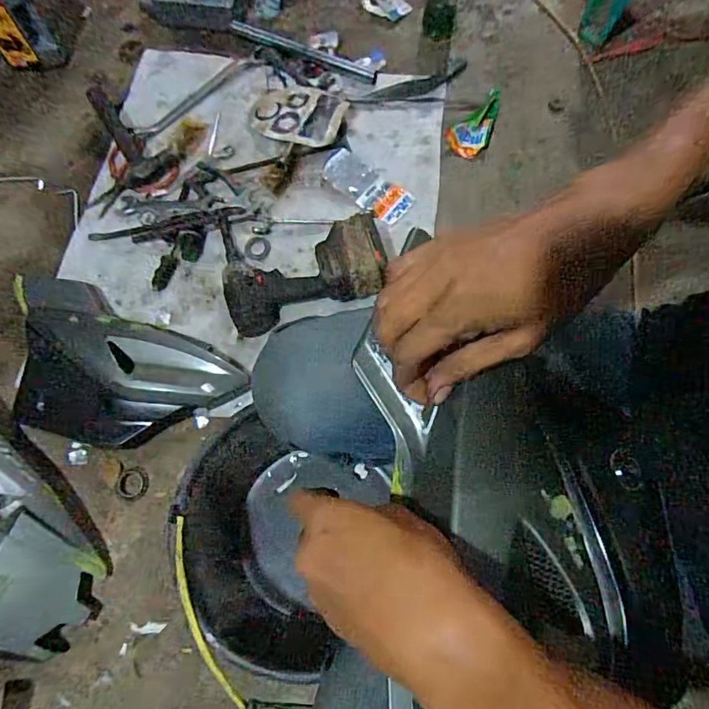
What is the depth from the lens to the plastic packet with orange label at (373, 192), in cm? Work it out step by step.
Edge pixels: (327, 160), (404, 215)
Physical size parallel to the image plane ≈ 17.4 cm
Size in the image = √((404 - 327)² + (215 - 160)²) = 95 px
Focal length ≈ 460 px
Depth = focal length · physical size / size in the image = 460 · 17.4 / 95 = 84.3 cm
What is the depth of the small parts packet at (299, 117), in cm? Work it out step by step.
Edge pixels: (252, 106), (344, 124)
Physical size parallel to the image plane ≈ 17.9 cm
Size in the image = √((344 - 252)² + (124 - 106)²) = 94 px
Depth = focal length · physical size / size in the image = 460 · 17.9 / 94 = 87.6 cm
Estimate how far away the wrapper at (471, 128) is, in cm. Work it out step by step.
Edge pixels: (445, 143), (500, 97)
Physical size parallel to the image plane ≈ 13.3 cm
Size in the image = √((500 - 445)² + (143 - 97)²) = 72 px
Depth = focal length · physical size / size in the image = 460 · 13.3 / 72 = 85.0 cm
